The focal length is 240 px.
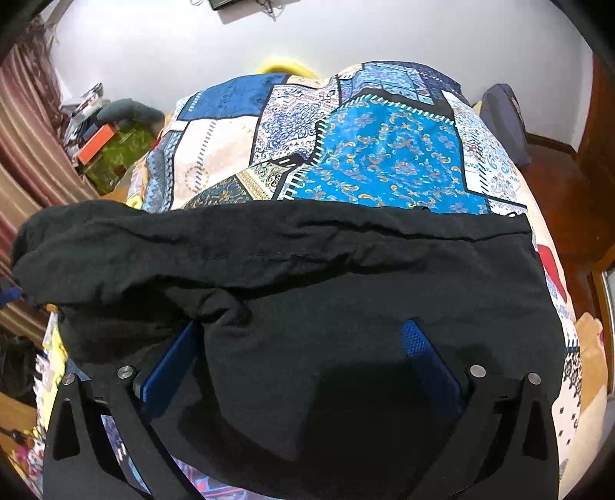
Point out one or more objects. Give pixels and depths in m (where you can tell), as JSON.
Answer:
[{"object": "patchwork bedspread", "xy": [384, 161], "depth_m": 0.287}, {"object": "striped curtain", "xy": [23, 134]}, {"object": "large black garment", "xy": [308, 269]}]

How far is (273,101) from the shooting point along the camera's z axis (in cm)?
43.3

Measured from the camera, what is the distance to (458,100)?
318mm

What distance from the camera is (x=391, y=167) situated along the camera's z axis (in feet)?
0.935

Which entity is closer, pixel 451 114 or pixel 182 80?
pixel 451 114

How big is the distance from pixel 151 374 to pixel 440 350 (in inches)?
4.09

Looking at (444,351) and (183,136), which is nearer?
(444,351)

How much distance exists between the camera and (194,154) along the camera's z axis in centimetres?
41.0

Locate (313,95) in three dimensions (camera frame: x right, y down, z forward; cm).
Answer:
(2.8, -32.1, 40.1)

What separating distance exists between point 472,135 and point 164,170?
59.8cm

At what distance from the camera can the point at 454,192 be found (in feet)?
0.821

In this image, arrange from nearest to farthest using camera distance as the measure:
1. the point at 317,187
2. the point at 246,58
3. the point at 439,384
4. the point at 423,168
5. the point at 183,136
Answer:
the point at 439,384, the point at 317,187, the point at 423,168, the point at 183,136, the point at 246,58

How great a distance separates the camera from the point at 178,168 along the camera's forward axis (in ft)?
1.364

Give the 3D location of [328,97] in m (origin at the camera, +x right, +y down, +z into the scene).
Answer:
(0.057, -0.308, 0.388)

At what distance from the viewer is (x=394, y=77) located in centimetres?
33.6

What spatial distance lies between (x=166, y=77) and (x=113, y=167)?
648mm

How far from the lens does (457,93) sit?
34.3cm

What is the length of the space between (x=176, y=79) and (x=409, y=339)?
1.631 meters
